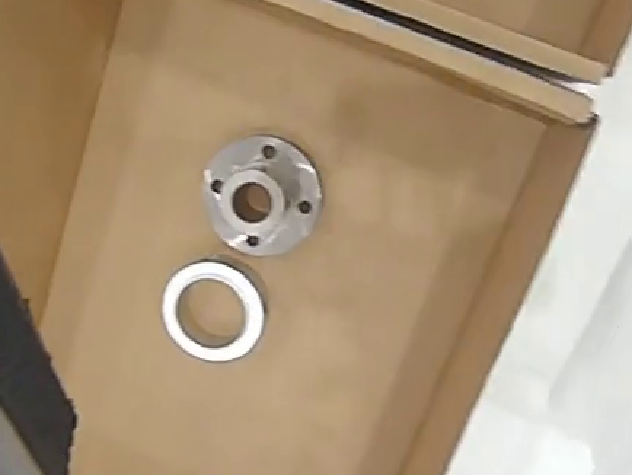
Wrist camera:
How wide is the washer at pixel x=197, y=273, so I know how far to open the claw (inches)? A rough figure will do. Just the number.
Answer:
2
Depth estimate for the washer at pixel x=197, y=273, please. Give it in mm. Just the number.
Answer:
329
